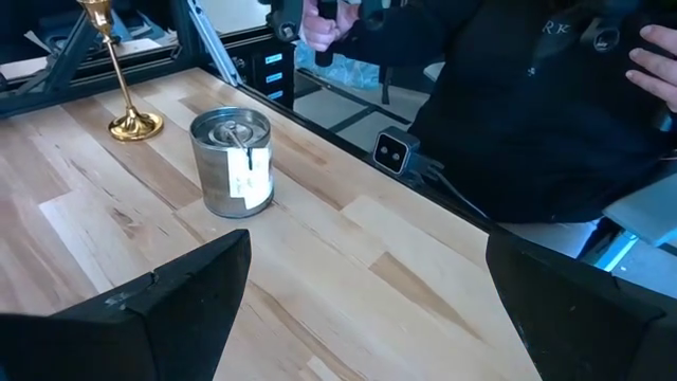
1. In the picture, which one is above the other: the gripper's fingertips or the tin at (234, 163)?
The tin at (234, 163).
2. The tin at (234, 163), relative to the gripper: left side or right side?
Left.
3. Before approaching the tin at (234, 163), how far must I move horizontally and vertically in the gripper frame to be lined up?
Left by 11 centimetres, then down by 3 centimetres.
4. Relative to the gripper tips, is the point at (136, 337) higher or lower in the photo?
Lower.
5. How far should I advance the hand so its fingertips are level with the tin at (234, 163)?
21 centimetres.
